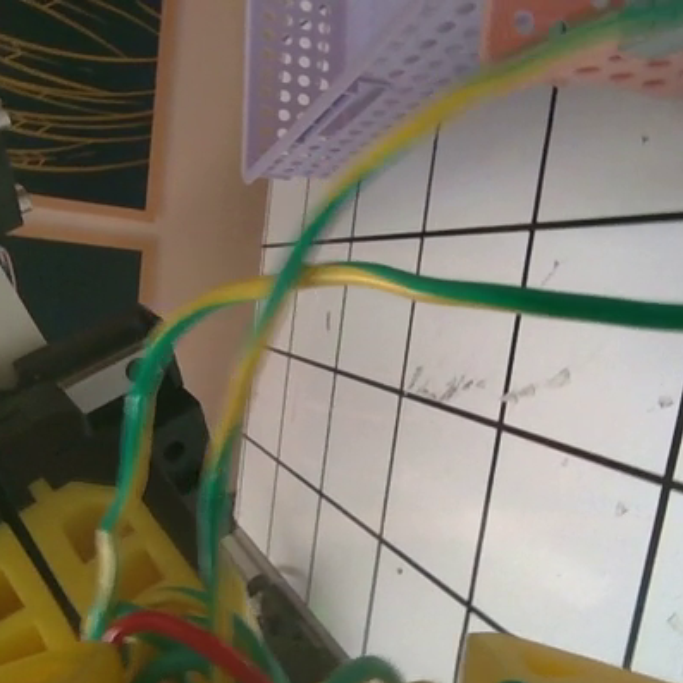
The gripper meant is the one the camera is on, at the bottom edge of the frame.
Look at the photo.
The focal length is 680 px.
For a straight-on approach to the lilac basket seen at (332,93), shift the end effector 2.9 centimeters to the right and 6.7 centimeters up.
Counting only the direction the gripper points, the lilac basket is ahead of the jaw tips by 33.2 centimeters.
